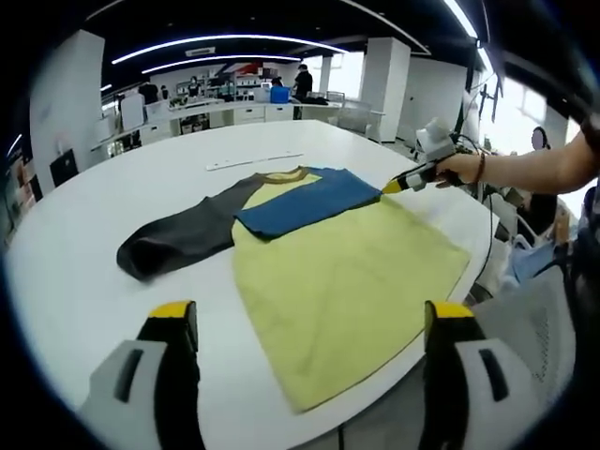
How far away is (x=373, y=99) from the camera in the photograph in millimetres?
3723

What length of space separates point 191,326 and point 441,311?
13.3 centimetres

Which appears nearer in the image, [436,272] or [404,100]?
[436,272]

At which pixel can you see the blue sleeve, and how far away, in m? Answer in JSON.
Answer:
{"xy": [308, 200], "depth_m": 0.375}

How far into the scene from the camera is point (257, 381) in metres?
0.134

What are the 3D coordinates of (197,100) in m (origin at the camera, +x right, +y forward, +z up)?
(-3.037, 3.990, 3.264)

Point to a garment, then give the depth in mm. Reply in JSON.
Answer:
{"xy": [347, 272], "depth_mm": 251}

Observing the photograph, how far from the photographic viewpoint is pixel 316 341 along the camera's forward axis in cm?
17.4

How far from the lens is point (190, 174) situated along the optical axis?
444mm

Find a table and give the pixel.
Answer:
[75, 253]

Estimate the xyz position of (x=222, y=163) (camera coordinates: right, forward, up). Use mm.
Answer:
(-244, 502, 162)

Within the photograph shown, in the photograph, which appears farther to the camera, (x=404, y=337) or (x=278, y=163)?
(x=278, y=163)

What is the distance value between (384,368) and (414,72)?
564.5cm

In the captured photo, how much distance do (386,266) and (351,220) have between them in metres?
0.110

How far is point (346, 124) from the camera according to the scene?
2.666 meters

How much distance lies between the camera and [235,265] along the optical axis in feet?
0.793

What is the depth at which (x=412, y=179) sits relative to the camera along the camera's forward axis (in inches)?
13.83

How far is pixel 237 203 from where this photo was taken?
34.9 cm

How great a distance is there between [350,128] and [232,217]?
2796mm
